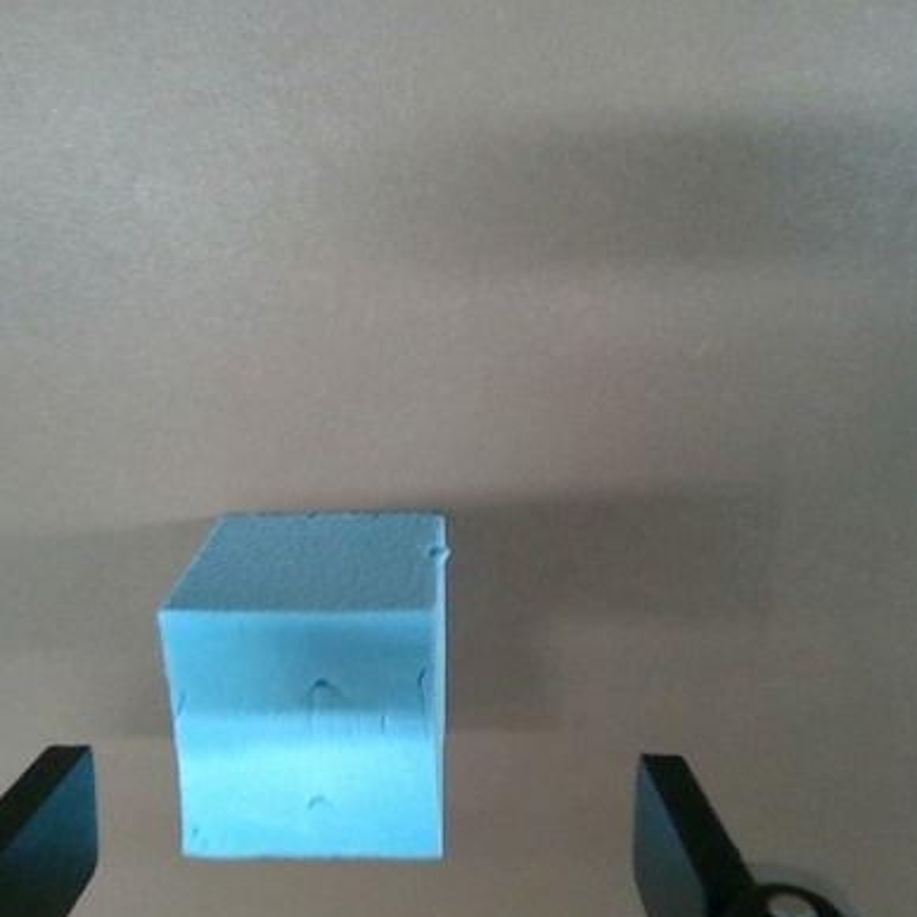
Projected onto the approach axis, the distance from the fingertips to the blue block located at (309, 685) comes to 2.7 cm.
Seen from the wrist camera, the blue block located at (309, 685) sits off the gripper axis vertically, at 1.3 cm up.
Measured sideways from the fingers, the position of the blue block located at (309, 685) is 1.4 cm to the left.
